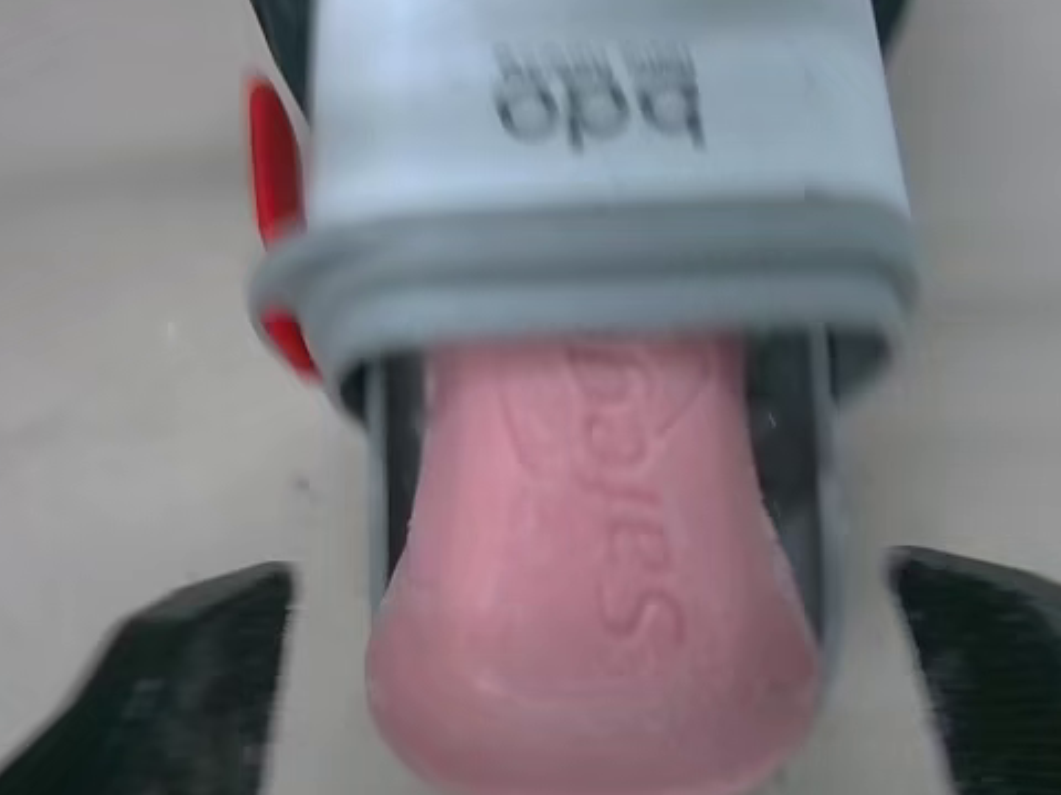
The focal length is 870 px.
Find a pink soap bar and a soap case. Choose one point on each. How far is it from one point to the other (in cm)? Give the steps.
Pink soap bar: pixel (593, 601), depth ≈ 8.4 cm
Soap case: pixel (589, 126), depth ≈ 9.1 cm
Gap in the image plane ≈ 4.9 cm
Depth gap = 9.1 - 8.4 = 0.7 cm
Distance = sqrt(gap in the image plane^2 + depth gap^2) = sqrt(4.9^2 + 0.7^2) = 4.9 cm
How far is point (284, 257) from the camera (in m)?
0.095
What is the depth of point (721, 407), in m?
0.089
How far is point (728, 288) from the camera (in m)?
0.088
